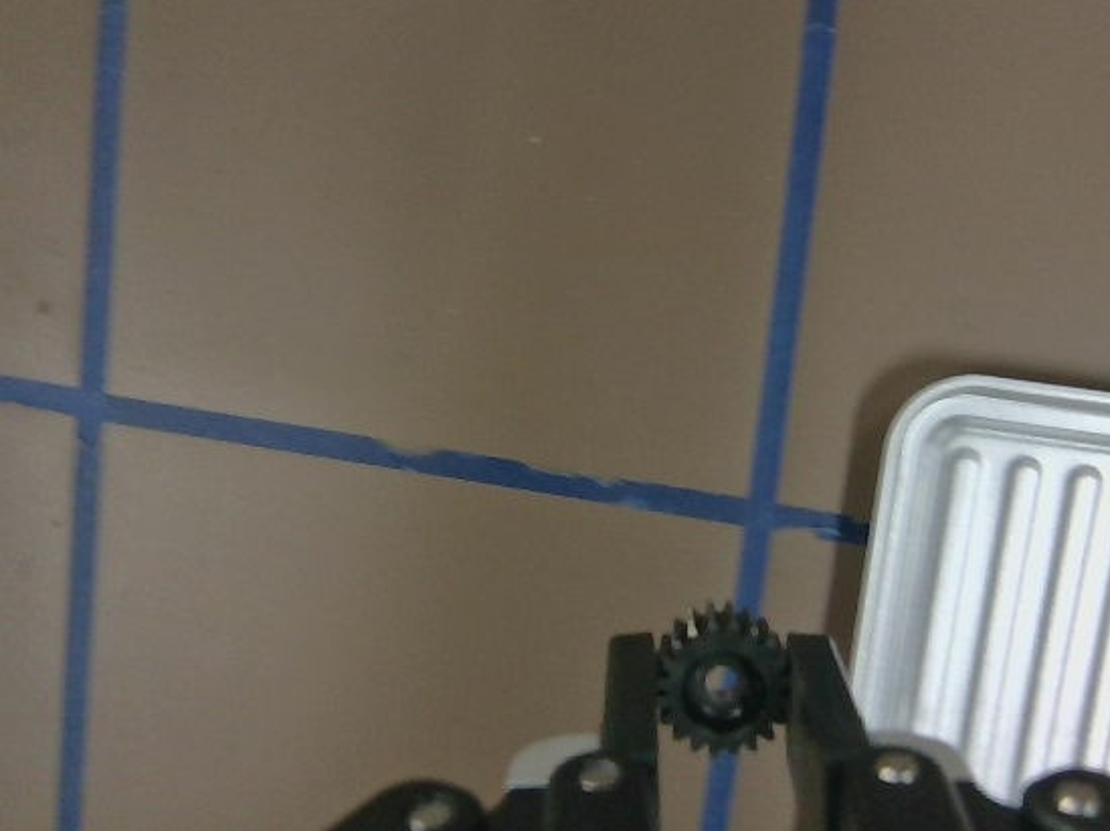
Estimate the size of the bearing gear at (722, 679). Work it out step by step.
Real size ≈ 2.2 cm
Edge pixels: (722, 607), (722, 751)
Size in the image = 751 − 607 = 144 px
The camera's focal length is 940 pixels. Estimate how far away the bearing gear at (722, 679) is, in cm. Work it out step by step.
Distance from the camera = focal length × real size / size in the image = 940 × 2.2 / 144 = 14.4 cm
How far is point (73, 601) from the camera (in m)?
0.342
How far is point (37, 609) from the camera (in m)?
0.343
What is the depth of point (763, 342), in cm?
31.5
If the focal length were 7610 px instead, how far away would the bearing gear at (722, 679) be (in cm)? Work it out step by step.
Distance from the camera = focal length × real size / size in the image = 7610 × 2.2 / 144 = 116.3 cm
